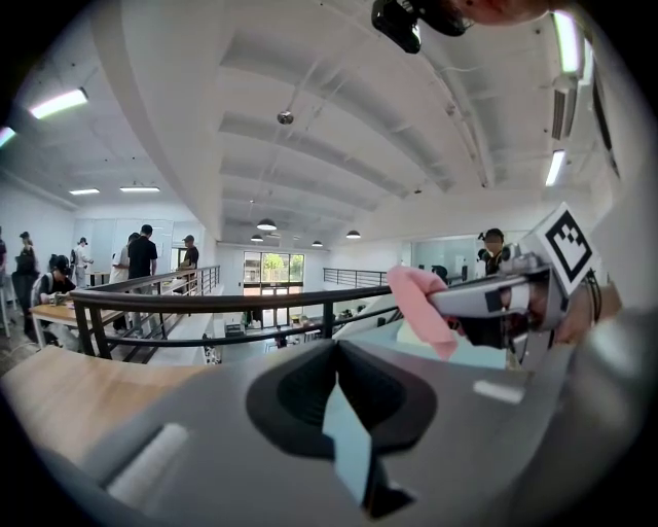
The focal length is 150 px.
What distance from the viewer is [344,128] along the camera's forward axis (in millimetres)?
2617

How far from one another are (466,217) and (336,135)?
180.87 inches

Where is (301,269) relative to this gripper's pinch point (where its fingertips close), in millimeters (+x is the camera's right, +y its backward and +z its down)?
(-1628, -7608, 232)

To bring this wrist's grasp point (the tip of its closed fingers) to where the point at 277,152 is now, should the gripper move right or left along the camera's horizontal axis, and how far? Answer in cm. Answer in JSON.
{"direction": "left", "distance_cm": 146.0}

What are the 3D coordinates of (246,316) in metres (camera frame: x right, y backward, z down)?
(-4.895, -7.766, 2.963)

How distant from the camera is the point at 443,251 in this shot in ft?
19.880

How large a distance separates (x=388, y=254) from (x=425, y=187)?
302.0cm

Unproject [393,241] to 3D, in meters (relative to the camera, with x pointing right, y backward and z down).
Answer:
(2.479, -6.232, -0.928)

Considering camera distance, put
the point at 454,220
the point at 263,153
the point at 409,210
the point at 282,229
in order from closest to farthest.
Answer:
the point at 263,153 → the point at 454,220 → the point at 409,210 → the point at 282,229

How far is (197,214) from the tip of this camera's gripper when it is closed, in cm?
425.8

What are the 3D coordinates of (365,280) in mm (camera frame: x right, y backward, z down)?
(1476, -7156, 795)

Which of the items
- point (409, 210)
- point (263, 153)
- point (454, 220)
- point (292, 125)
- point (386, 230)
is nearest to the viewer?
point (292, 125)

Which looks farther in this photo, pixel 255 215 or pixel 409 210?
pixel 255 215

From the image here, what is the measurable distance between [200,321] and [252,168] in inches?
170.05

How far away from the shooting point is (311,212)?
21.136 ft

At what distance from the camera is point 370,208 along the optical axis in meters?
6.599

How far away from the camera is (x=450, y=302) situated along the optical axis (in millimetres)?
126

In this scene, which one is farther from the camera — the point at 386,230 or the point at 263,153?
the point at 386,230

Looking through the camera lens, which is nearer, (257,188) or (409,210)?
(257,188)

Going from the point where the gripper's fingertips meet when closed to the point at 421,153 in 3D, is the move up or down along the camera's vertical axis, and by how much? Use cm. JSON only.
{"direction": "up", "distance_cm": 274.1}

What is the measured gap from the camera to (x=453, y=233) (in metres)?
4.422

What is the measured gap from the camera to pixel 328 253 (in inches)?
323.35

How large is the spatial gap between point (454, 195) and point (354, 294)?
5.596 m

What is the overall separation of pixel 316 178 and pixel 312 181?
28.9cm

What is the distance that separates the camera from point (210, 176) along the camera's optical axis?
9.335ft

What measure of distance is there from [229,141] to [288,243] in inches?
197.29

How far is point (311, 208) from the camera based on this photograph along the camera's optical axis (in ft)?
20.994
